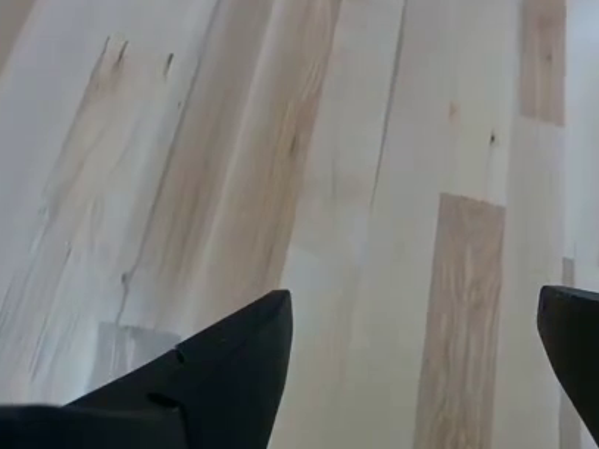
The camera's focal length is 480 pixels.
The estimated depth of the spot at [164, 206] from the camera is 0.280m.
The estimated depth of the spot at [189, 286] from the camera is 0.268m.
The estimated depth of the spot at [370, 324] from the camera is 0.272m.
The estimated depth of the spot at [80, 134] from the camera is 0.287m.
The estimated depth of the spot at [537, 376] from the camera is 0.273m.
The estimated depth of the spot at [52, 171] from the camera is 0.279m.
